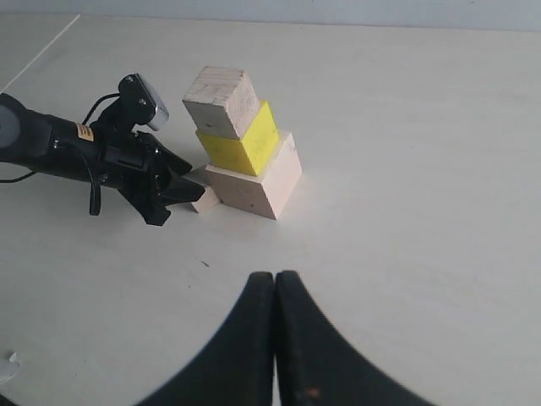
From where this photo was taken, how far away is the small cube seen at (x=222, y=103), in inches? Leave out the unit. 15.1
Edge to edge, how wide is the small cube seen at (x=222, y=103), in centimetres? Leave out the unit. 6.8
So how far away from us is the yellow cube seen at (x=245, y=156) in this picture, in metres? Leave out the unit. 0.442
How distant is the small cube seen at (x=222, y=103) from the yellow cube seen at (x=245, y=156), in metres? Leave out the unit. 0.075
